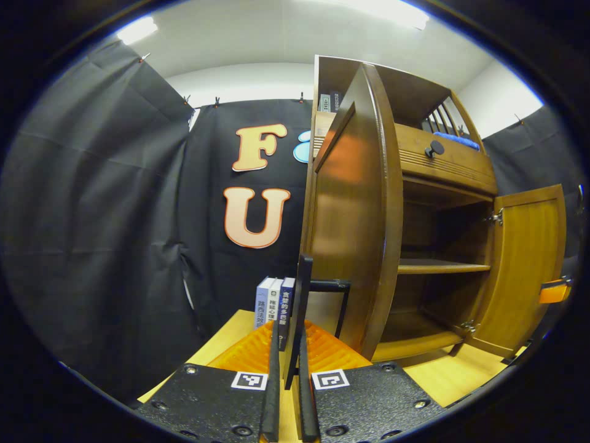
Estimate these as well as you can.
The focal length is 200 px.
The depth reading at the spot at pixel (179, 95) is 772 mm.
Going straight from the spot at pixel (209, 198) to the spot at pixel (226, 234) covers 245 mm.
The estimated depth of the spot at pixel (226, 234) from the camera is 953 mm.
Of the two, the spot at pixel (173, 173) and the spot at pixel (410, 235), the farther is the spot at pixel (173, 173).
